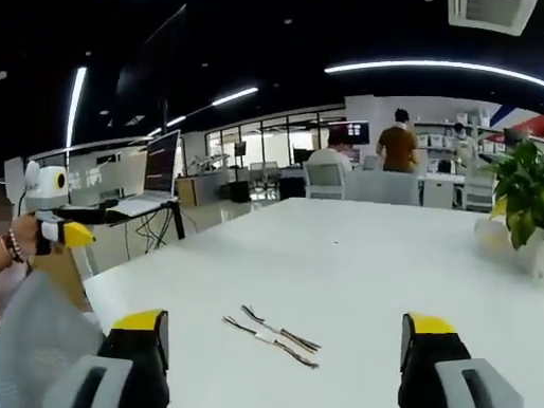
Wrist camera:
For the spot at 402,117 and the spot at 231,133, which is farther from the camera?
the spot at 231,133
camera to the spot at 280,310 longer than camera to the spot at 294,237? (yes/no)
no
Could you work out the distance between the spot at 387,152 and the spot at 402,117?
around 46.5cm
how about the spot at 148,337, is it farther than 4cm from the camera
(yes/no)
yes
In this photo, does the spot at 387,152 lie less than 500cm from the point the shot was taken from? (yes/no)
yes
Distance of the spot at 417,224 from the lens?
around 71.6cm
